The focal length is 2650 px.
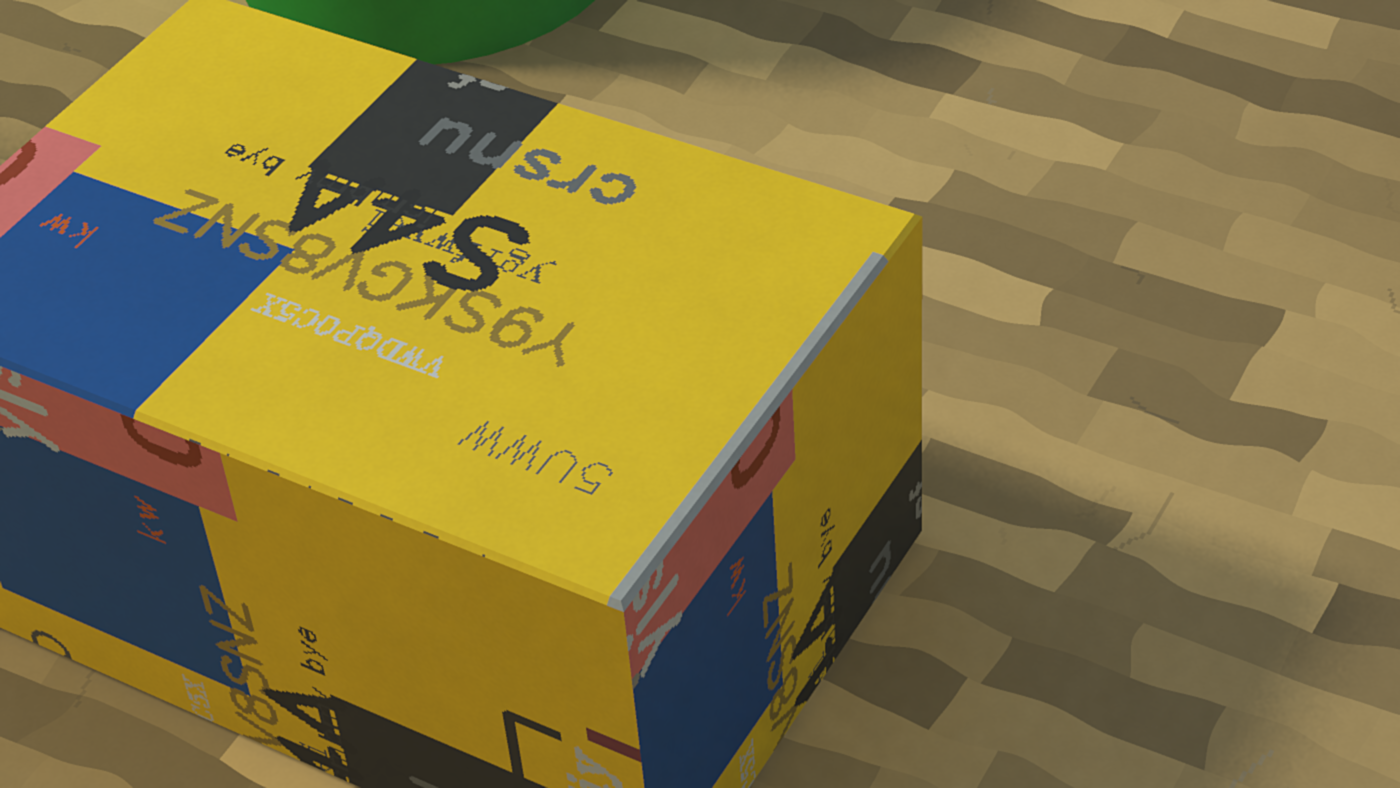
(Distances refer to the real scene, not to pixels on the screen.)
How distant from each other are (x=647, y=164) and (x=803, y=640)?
71 millimetres

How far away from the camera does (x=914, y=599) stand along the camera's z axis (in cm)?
39.8

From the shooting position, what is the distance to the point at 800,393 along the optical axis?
1.126ft

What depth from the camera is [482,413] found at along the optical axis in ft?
1.11

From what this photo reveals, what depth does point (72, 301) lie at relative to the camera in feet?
1.18

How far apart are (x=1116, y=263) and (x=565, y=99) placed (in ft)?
0.36

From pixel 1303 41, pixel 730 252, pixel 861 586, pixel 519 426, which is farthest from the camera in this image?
pixel 1303 41

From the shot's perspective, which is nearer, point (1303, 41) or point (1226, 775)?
point (1226, 775)

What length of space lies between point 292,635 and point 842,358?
0.273ft

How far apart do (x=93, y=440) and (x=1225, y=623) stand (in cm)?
16.5

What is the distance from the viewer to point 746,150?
0.48m

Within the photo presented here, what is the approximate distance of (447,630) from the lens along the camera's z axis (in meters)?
0.34

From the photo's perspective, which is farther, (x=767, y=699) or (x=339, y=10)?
(x=339, y=10)

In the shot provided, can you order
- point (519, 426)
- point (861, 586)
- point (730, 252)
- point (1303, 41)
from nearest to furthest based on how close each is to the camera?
point (519, 426), point (730, 252), point (861, 586), point (1303, 41)

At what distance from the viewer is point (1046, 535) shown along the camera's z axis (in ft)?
1.33

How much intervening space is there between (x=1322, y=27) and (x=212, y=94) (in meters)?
0.22

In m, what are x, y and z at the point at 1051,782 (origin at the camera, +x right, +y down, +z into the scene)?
(0.049, 0.055, 0.372)

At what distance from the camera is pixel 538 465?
33.2 centimetres

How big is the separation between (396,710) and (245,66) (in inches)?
4.05

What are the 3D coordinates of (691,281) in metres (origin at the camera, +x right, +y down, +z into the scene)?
(-0.001, -0.015, 0.355)

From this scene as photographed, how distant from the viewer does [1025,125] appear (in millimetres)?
478

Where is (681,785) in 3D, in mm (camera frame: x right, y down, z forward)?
(-2, 52, 349)

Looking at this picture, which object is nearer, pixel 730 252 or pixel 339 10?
pixel 730 252
